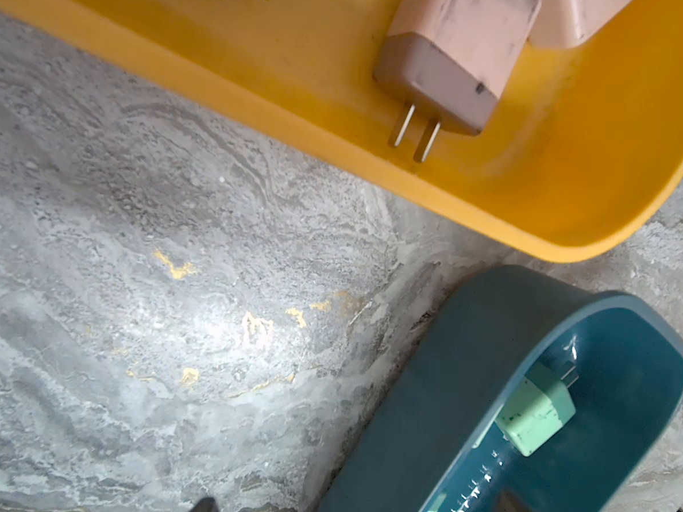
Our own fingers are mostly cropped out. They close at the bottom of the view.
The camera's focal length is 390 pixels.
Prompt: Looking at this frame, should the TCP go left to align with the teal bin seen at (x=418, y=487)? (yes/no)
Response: No

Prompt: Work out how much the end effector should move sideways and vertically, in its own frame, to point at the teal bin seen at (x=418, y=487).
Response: 2.6 centimeters to the right; 5.8 centimeters down

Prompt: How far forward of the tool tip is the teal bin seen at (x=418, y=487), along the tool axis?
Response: Roughly 4.9 centimeters

